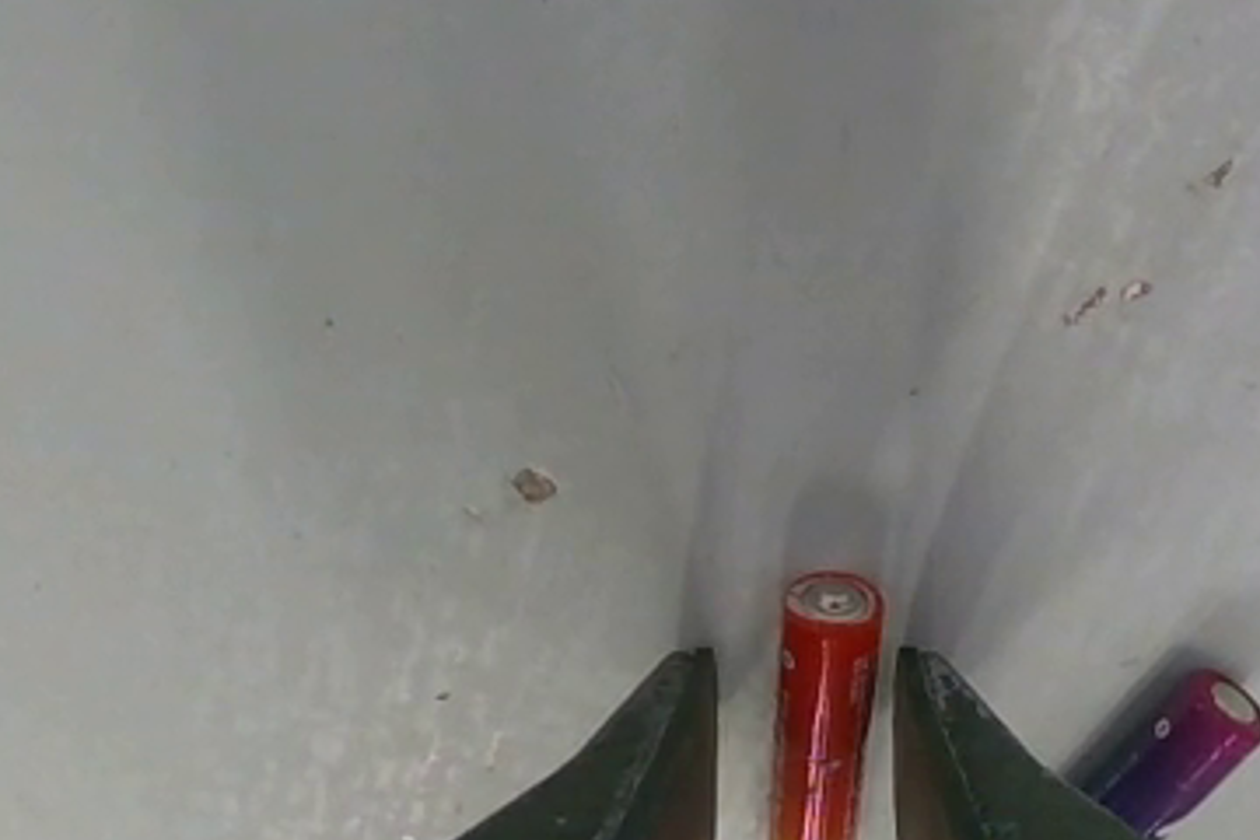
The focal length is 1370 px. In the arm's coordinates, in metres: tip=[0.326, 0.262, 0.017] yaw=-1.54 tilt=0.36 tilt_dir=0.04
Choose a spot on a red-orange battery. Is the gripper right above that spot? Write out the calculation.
Red-orange battery: pixel (834, 610)
Where the gripper would land: (803, 671)
Offset right in the image ≈ 0.004 m
Offset up in the image ≈ 0.012 m
Image right, in the arm's axes = (cos(yaw), sin(yaw)) = (cos(-1.54), sin(-1.54)) = (0.031, -1.000)
Image up, in the arm's axes = (-sin(yaw), cos(yaw)) = (1.000, 0.031)
Move = offset right × image right + offset up × image up = 0.004 × (0.031, -1.000) + 0.012 × (1.000, 0.031) = (0.012, -0.004) m
Goal = tip + move = (0.326, 0.262) + (0.012, -0.004) = (0.338, 0.258) m
Length of the move = √(0.012² + (-0.004)²) = 0.013 m
Lined up (within 0.02 m)? 0.013 < 0.02, so yes
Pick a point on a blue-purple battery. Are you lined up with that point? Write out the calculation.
Blue-purple battery: pixel (1184, 750)
Where the gripper would land: (803, 671)
Offset right in the image ≈ 0.042 m
Offset up in the image ≈ -0.007 m
Image right, in the arm's axes = (cos(yaw), sin(yaw)) = (cos(-1.54), sin(-1.54)) = (0.031, -1.000)
Image up, in the arm's axes = (-sin(yaw), cos(yaw)) = (1.000, 0.031)
Move = offset right × image right + offset up × image up = 0.042 × (0.031, -1.000) + (-0.007) × (1.000, 0.031) = (-0.006, -0.042) m
Goal = tip + move = (0.326, 0.262) + (-0.006, -0.042) = (0.320, 0.220) m
Length of the move = √((-0.006)² + (-0.042)²) = 0.042 m
Lined up (within 0.02 m)? 0.042 ≥ 0.02, so no
